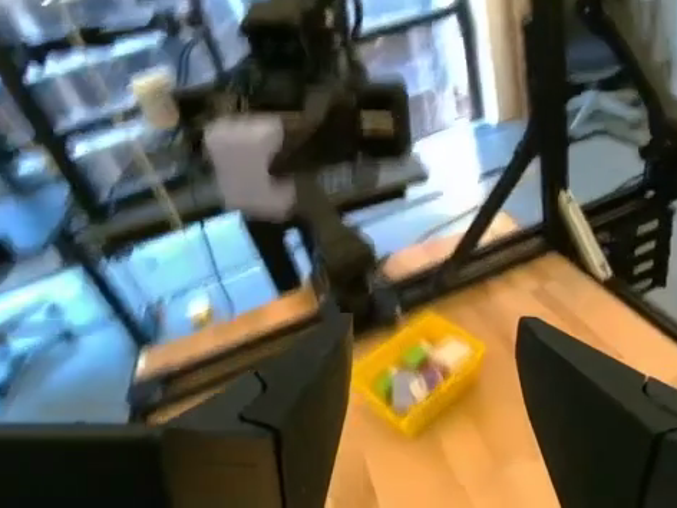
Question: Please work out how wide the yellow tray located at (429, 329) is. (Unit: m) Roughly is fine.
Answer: Approximately 0.16 m.

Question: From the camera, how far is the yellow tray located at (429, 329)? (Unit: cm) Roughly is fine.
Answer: 65 cm from the camera.

